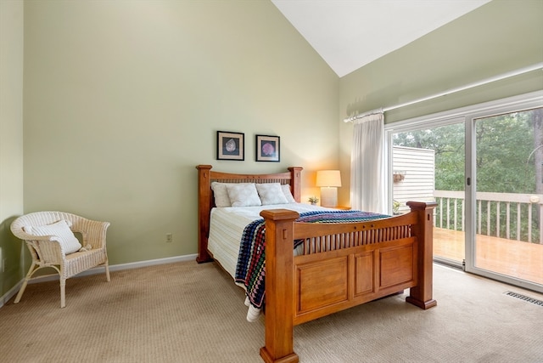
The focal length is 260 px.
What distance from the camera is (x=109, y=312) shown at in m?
2.18

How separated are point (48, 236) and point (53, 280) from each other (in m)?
1.02

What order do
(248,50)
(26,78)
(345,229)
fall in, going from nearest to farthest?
(345,229)
(26,78)
(248,50)

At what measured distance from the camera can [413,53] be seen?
11.5ft

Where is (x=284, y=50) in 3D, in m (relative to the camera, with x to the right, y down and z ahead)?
(0.21, -2.13, 4.25)

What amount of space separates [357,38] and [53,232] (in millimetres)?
4516

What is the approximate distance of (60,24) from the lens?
2887 millimetres

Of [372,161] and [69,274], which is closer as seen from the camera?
[69,274]

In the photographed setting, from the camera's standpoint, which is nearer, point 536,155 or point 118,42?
point 536,155

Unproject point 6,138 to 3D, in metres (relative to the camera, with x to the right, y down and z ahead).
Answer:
(-2.45, -0.40, 2.40)

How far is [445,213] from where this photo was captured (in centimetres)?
339

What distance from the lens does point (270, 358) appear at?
1.56 m

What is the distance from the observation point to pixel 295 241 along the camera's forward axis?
1.70 metres

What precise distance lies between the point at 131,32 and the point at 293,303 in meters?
3.57

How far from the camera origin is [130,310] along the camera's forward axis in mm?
2209

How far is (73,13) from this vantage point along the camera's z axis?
2.94 m

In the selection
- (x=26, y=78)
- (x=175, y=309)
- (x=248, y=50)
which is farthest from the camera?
(x=248, y=50)

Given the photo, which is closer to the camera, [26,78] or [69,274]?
[69,274]

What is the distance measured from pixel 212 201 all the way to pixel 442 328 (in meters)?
2.78

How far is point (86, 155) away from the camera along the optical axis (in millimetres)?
3014

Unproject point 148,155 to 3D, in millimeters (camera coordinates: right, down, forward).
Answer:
(-1567, -334, 3301)

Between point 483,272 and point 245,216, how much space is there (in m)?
2.77

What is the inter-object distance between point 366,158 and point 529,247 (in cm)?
214
